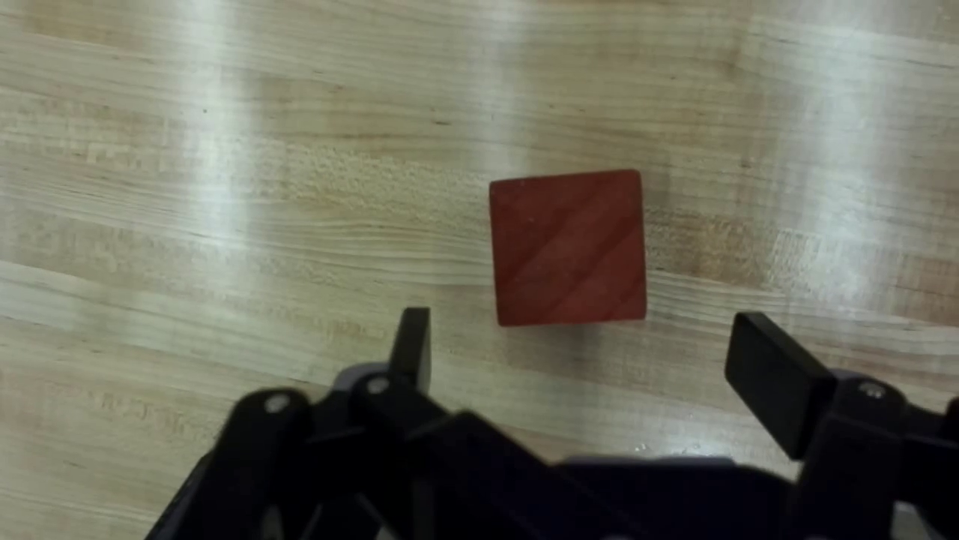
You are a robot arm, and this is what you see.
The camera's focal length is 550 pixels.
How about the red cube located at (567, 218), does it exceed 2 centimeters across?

yes

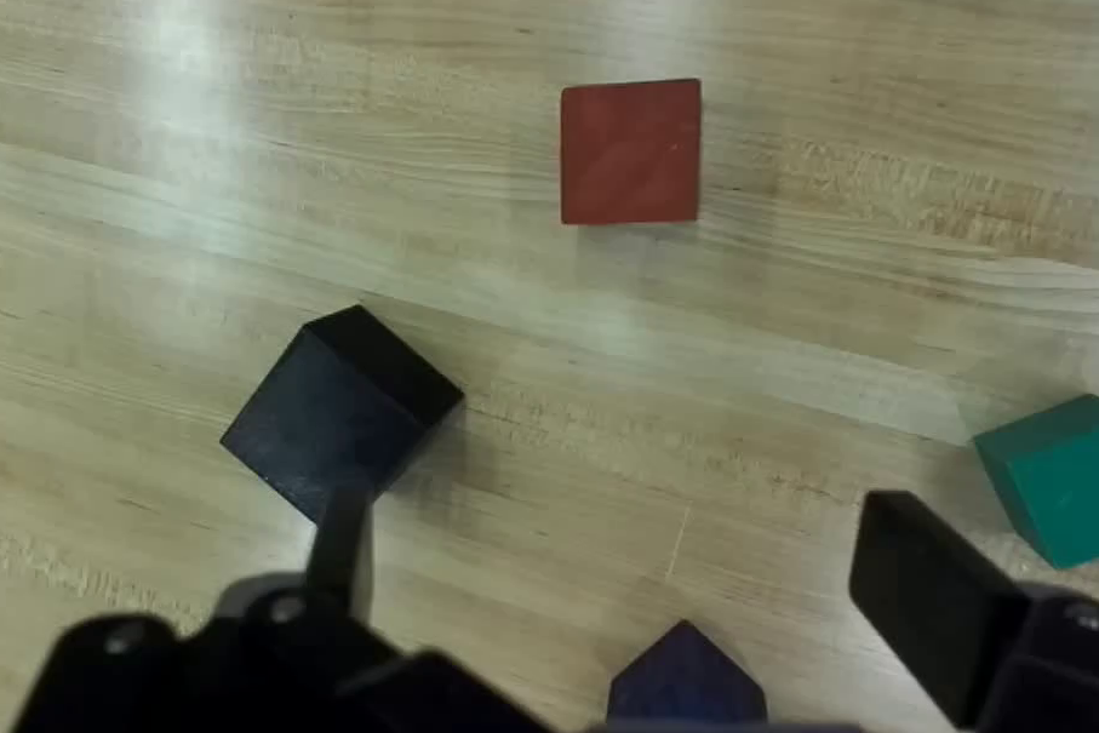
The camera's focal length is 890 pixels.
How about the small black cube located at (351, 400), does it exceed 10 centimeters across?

no

